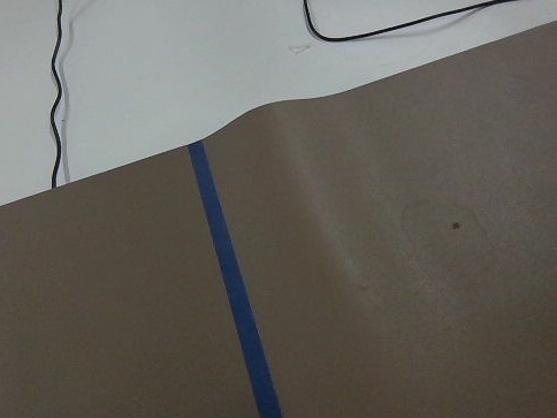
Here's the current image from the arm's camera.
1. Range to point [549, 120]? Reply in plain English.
It's about 313 millimetres away.
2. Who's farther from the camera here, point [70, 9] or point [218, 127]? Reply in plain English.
That would be point [70, 9].
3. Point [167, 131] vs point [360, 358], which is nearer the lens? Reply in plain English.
Point [360, 358].
